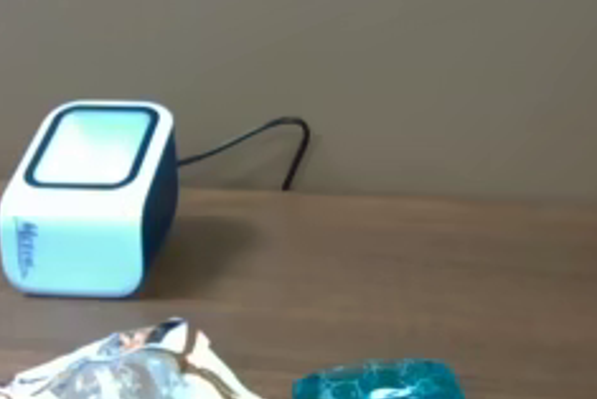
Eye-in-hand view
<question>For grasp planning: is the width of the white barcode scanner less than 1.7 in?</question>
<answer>No.</answer>
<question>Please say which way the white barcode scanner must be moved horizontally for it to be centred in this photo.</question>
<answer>right</answer>
